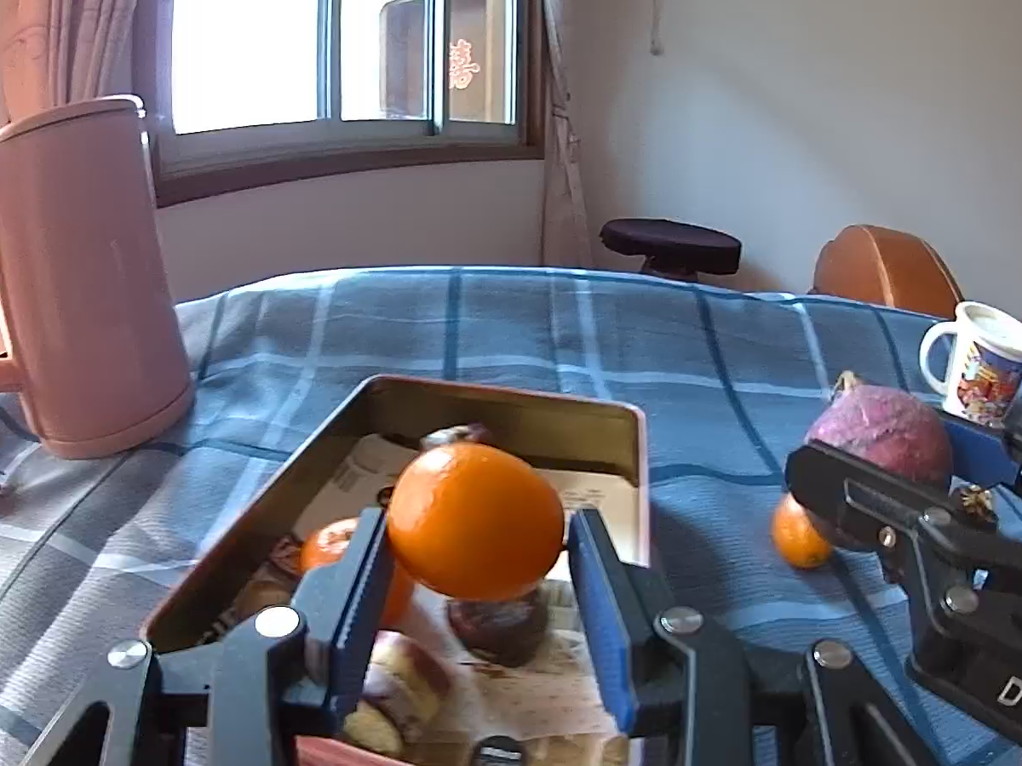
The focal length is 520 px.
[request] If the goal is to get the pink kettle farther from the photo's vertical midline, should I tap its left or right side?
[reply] right
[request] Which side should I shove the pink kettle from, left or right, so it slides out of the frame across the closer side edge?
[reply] right
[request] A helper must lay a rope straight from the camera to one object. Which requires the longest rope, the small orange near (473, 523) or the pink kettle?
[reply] the pink kettle
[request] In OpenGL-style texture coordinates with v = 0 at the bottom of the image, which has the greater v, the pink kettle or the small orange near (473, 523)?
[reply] the pink kettle
